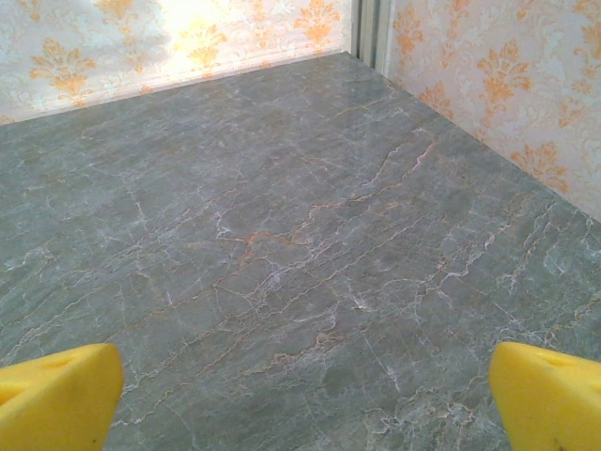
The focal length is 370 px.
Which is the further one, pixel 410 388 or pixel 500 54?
pixel 500 54

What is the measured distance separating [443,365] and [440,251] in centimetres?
7.2

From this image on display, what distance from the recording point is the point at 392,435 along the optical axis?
0.497 feet

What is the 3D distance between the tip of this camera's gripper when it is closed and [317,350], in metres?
0.091

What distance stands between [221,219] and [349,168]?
0.106 meters

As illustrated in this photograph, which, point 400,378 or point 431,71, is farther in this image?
point 431,71

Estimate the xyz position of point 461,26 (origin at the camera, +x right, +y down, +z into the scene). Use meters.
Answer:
(0.149, -0.186, 0.345)

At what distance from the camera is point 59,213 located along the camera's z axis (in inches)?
10.32

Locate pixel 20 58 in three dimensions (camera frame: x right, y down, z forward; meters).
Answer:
(-0.274, -0.158, 0.352)

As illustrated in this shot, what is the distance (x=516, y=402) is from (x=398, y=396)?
0.285 feet

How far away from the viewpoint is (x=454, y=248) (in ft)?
0.729

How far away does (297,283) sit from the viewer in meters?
0.209

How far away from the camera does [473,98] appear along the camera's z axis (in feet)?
1.172

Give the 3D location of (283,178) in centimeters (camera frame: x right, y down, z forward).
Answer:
(-1.6, -3.4, 28.0)

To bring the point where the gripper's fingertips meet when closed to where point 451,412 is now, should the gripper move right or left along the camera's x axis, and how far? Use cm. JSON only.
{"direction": "right", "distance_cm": 6.3}

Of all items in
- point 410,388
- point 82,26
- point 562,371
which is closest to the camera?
point 562,371

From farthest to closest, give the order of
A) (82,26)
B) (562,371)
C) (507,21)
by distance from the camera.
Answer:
(82,26), (507,21), (562,371)

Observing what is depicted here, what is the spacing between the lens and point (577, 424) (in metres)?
0.066

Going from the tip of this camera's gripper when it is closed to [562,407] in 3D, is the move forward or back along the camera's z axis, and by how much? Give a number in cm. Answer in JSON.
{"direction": "back", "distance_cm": 2.4}

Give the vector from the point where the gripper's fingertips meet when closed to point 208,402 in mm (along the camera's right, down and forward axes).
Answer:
(-43, 46, 71)

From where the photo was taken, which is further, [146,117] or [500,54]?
[146,117]

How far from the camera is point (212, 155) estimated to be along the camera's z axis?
1.008 feet

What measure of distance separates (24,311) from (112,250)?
0.055 meters

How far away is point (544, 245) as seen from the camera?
0.220 meters

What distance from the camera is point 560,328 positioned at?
18.2 cm

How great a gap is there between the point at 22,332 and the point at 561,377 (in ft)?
0.779

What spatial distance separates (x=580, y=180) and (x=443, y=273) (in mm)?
167
